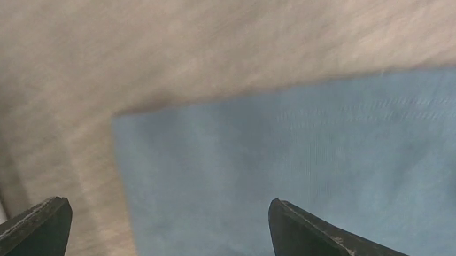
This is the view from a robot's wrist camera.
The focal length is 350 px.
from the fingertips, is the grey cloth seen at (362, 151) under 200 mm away Yes
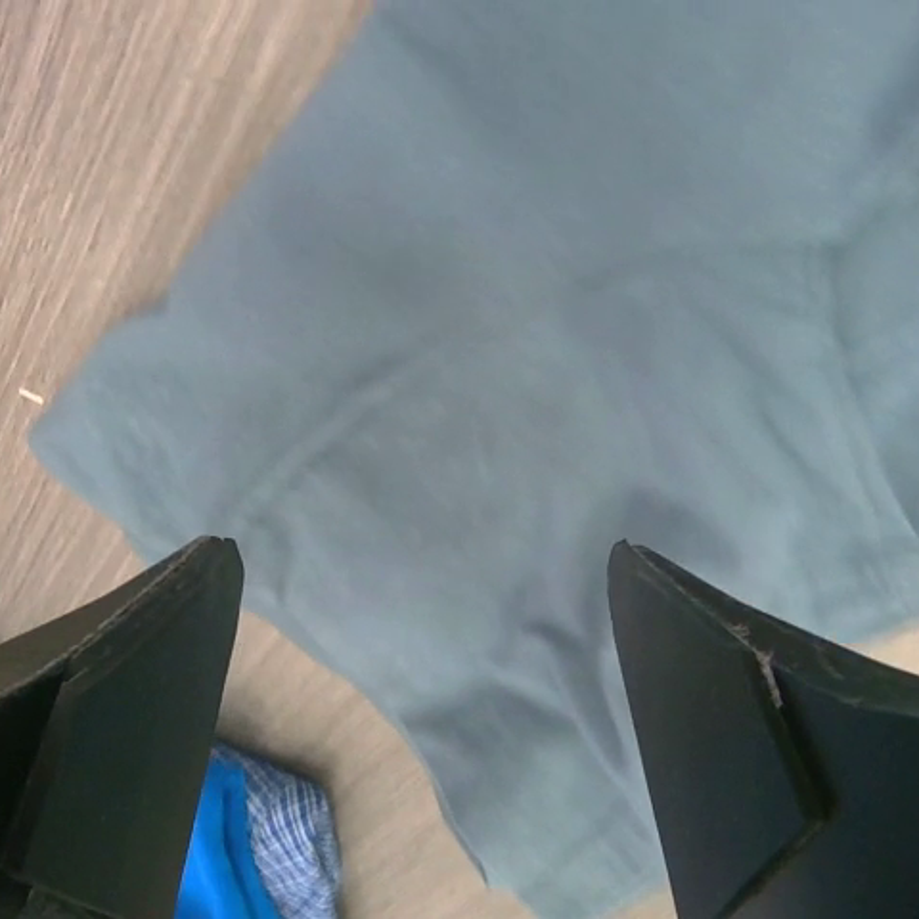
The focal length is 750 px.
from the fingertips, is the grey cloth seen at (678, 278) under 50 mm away No
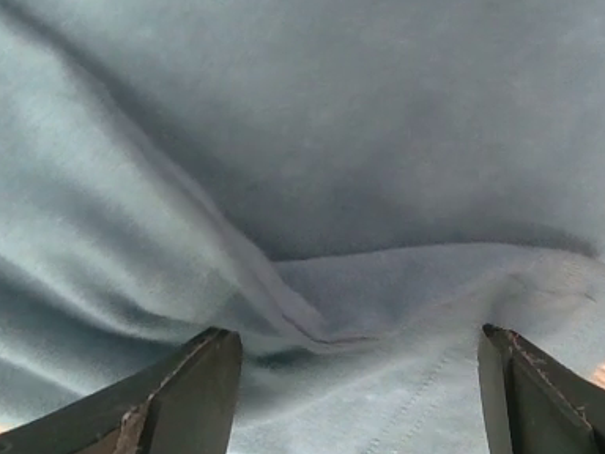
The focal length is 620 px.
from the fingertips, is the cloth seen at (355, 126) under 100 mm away Yes
